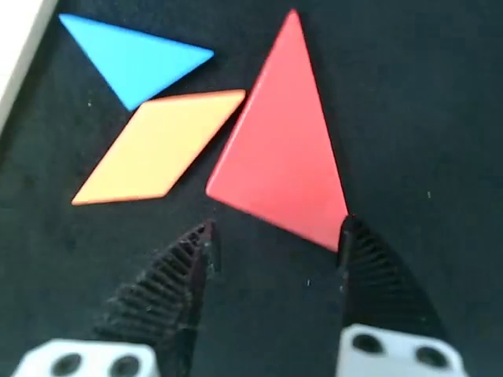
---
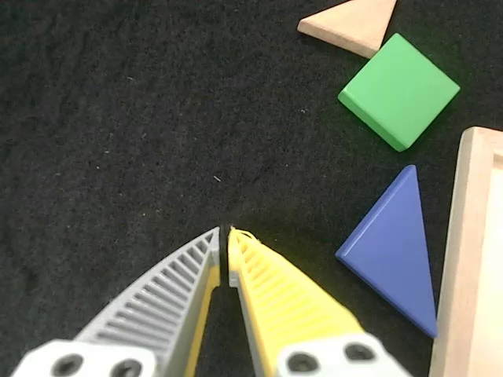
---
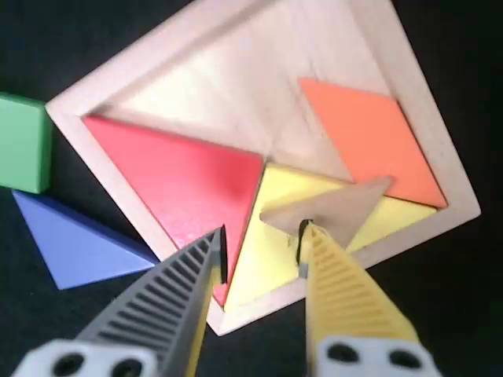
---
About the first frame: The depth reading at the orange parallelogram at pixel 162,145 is 0.133 metres.
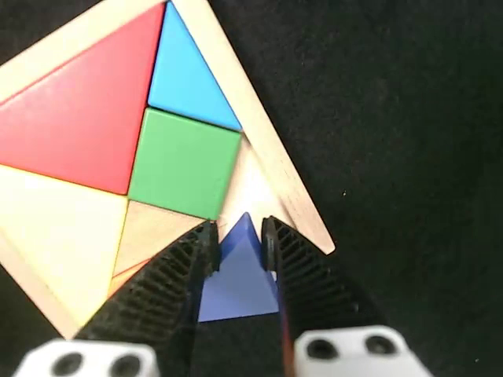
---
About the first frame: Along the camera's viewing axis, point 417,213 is 0.154 metres out.
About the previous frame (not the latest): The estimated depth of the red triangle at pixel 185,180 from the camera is 0.140 metres.
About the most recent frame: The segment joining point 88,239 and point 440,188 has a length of 0.150 metres.
